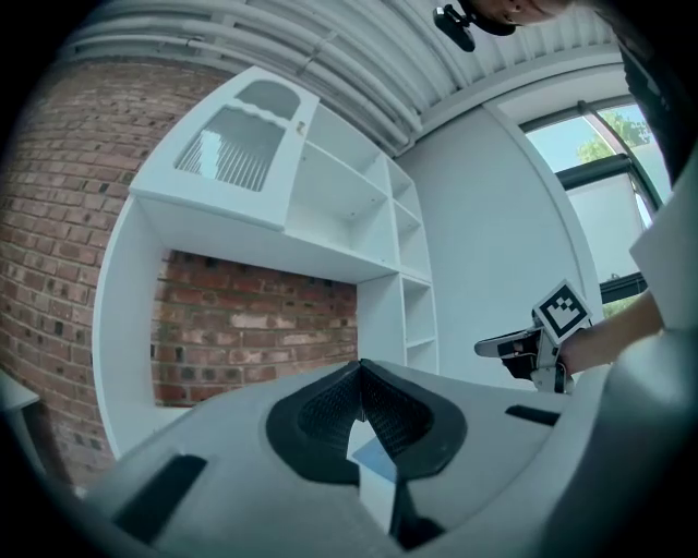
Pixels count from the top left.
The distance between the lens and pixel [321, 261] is 45 centimeters.
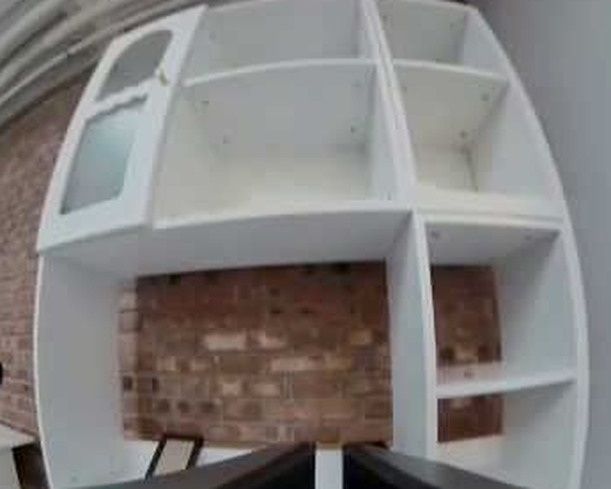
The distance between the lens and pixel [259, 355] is 61 centimeters.
